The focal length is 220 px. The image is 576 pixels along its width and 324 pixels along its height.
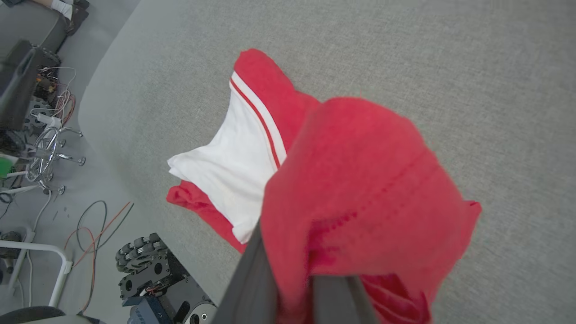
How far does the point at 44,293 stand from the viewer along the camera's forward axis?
104.9 centimetres

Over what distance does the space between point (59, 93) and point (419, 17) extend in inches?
86.46

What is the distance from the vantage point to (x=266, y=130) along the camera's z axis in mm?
203

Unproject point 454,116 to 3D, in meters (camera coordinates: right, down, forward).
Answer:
(0.126, -0.034, 0.162)

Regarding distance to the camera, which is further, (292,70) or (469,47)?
(292,70)

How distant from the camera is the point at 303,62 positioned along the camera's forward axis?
227 millimetres

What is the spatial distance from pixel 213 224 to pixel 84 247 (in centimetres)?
120.9

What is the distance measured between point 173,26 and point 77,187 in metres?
1.302

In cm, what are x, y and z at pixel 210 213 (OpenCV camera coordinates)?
(-7.7, 5.4, 22.7)

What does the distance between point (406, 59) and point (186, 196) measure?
0.811ft

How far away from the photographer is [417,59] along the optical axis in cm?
18.3

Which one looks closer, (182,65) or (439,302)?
(439,302)

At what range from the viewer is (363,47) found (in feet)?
0.673

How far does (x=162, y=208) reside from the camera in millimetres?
286

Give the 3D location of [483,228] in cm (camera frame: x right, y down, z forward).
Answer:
(13.1, 4.4, 14.1)

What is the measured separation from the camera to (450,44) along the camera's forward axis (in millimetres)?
177

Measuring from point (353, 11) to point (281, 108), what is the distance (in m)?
0.129

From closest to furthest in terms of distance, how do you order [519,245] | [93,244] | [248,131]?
[519,245] → [248,131] → [93,244]

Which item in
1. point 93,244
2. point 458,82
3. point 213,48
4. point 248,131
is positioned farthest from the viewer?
point 93,244

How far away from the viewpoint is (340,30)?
0.721 feet

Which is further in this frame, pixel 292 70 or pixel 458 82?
pixel 292 70

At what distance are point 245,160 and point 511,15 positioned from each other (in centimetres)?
25.6

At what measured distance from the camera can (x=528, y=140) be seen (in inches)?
5.57
